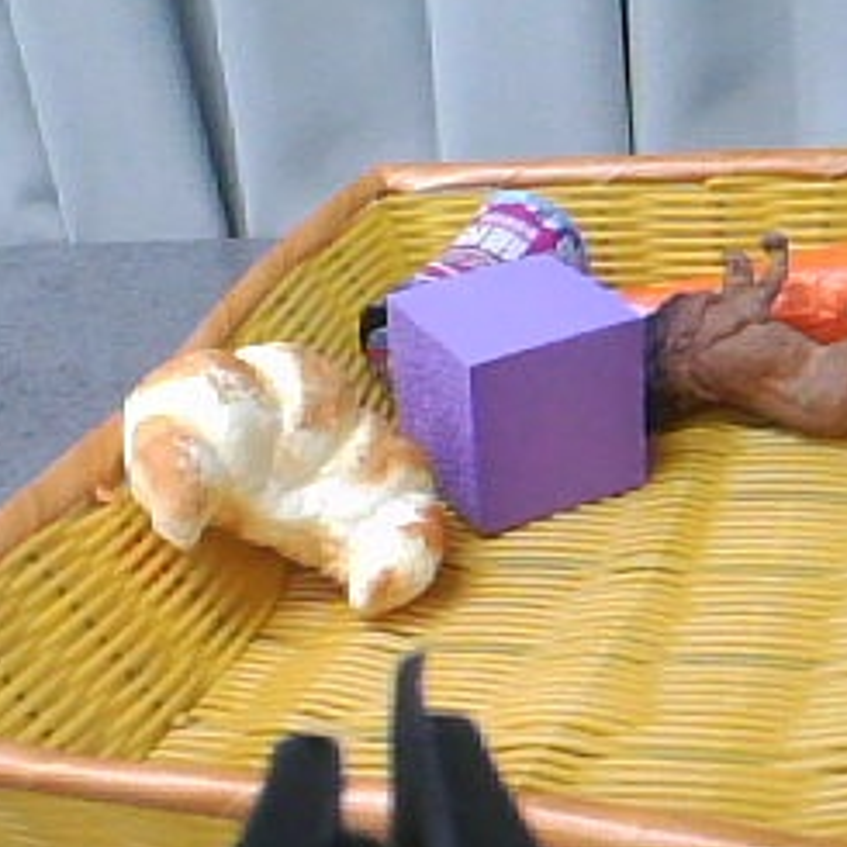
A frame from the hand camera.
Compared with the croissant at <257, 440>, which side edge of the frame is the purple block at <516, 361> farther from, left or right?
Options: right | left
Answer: left
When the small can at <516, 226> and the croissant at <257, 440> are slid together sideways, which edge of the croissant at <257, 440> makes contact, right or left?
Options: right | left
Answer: right
